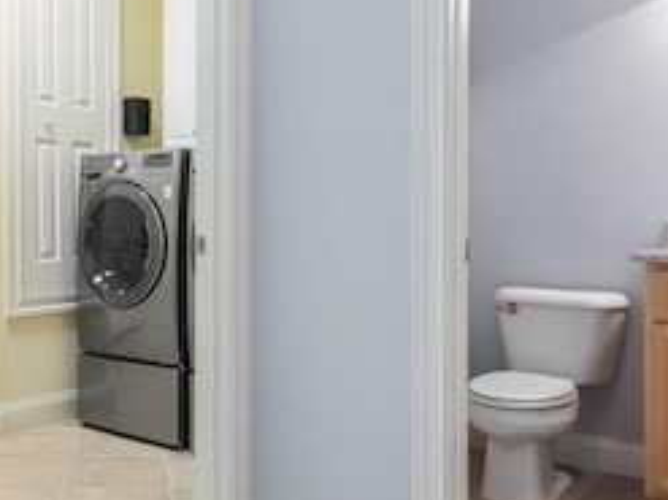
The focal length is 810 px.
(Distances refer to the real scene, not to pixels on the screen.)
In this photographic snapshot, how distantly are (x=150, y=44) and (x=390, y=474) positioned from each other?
2.79 m

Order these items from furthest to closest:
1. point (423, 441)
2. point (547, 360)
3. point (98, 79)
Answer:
1. point (98, 79)
2. point (547, 360)
3. point (423, 441)

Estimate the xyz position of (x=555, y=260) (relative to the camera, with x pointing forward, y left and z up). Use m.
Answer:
(3.28, -0.78, -0.04)

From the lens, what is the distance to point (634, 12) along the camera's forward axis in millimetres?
3161

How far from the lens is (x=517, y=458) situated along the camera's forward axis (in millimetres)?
2778

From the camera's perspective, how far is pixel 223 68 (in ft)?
6.73

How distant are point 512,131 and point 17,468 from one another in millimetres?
2273

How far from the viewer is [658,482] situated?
105 inches

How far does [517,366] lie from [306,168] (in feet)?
4.55

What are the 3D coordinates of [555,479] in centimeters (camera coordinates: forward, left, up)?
(304, -71, -78)

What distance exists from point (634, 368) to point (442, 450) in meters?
1.55

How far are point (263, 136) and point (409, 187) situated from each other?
432 millimetres

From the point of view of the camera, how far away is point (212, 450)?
2.09 meters

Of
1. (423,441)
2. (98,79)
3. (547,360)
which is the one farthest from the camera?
(98,79)

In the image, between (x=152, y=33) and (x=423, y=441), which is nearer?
(x=423, y=441)

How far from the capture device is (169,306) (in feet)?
10.5

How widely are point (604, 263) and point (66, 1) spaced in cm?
245

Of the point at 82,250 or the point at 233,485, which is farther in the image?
the point at 82,250

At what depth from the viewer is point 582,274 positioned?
127 inches

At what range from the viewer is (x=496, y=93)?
3399mm

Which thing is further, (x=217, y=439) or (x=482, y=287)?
(x=482, y=287)

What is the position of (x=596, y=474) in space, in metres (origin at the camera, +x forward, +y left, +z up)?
(3.19, -0.88, -0.79)

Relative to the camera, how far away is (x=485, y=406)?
105 inches
